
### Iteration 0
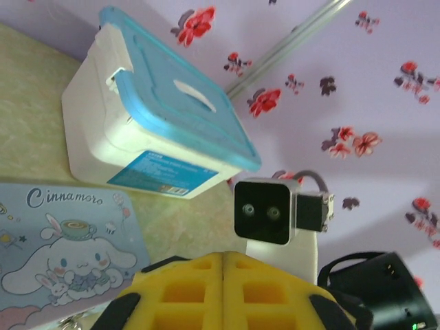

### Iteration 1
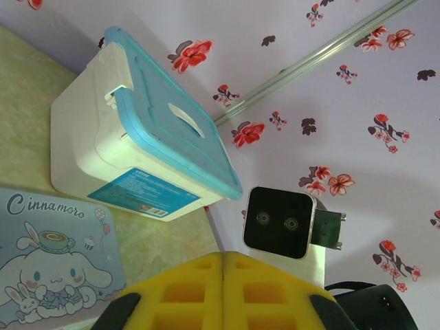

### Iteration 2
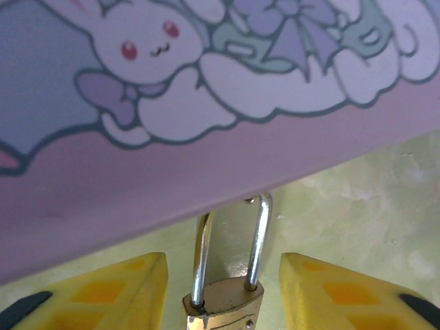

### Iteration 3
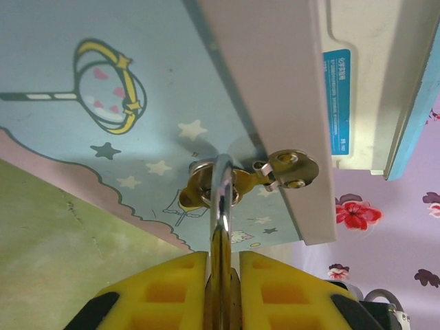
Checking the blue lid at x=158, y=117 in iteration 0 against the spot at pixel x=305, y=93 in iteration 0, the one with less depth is the blue lid at x=158, y=117 in iteration 0.
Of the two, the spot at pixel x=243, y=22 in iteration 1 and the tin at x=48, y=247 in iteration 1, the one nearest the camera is the tin at x=48, y=247 in iteration 1.
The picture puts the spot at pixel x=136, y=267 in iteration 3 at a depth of 14.2 cm.
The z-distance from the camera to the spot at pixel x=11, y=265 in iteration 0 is 21.6 cm.
